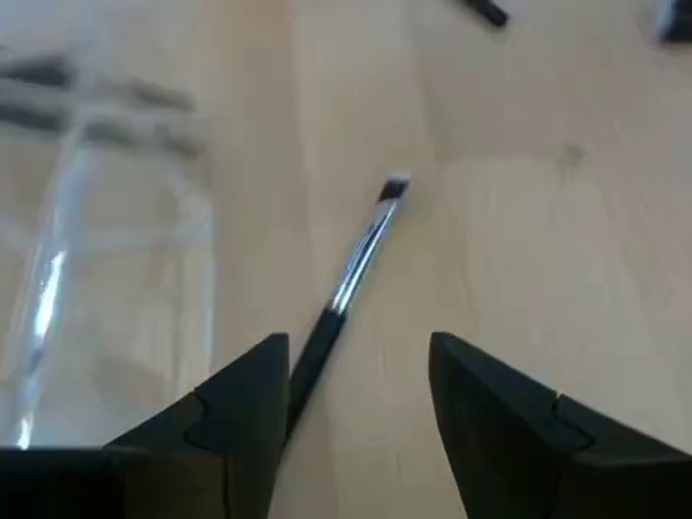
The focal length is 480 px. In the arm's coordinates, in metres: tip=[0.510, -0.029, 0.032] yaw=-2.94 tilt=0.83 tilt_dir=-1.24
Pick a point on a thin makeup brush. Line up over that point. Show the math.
Thin makeup brush: pixel (354, 278)
Spot straight below the gripper: (372, 393)
Offset right in the image ≈ -0.005 m
Offset up in the image ≈ 0.038 m
Image right, in the arm's axes = (cos(yaw), sin(yaw)) = (cos(-2.94), sin(-2.94)) = (-0.980, -0.200)
Image up, in the arm's axes = (-sin(yaw), cos(yaw)) = (0.200, -0.980)
Move = offset right * image right + offset up * image up = -0.005 * (-0.980, -0.200) + 0.038 * (0.200, -0.980) = (0.013, -0.036) m
New position = tip + move = (0.510, -0.029) + (0.013, -0.036) = (0.523, -0.065) m
Length of the move = sqrt(0.013^2 + (-0.036)^2) = 0.038 m
Lined up before the move (within 0.02 m)? 0.038 >= 0.02, so no
